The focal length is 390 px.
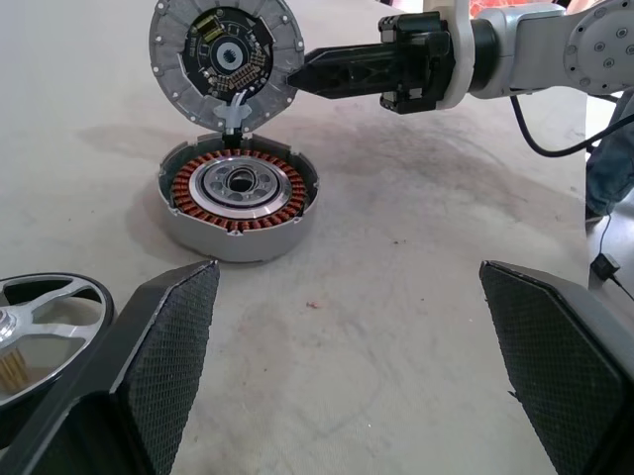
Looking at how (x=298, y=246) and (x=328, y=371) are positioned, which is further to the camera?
(x=298, y=246)

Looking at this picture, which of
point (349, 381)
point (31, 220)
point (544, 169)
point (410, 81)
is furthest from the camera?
point (544, 169)

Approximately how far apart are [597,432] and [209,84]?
21.6cm

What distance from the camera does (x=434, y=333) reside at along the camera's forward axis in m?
0.185

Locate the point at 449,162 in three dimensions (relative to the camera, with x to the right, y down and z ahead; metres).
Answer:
(0.105, -0.061, 0.302)

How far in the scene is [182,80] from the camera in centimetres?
20.7

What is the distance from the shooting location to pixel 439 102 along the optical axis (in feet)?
0.850

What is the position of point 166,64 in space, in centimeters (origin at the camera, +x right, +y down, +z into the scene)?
(-7.7, -9.2, 20.0)

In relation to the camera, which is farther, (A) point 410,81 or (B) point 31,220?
(A) point 410,81

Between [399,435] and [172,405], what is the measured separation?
0.348ft

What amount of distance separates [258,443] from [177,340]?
85mm

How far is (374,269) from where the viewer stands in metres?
0.210

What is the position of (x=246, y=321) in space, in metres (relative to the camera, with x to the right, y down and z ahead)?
(-0.031, 0.037, 0.176)

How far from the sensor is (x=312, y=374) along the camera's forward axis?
0.163 m

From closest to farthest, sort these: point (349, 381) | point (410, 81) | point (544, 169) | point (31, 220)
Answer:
point (349, 381) < point (31, 220) < point (410, 81) < point (544, 169)

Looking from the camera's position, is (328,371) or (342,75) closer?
(328,371)

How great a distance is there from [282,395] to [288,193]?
10.7 cm

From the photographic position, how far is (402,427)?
151mm

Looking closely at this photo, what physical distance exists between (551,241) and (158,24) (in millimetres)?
261

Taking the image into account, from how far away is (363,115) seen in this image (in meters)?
0.338

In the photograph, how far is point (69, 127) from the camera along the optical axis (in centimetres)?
26.1

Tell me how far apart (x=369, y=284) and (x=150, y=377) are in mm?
149

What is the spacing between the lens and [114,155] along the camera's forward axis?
9.65 inches
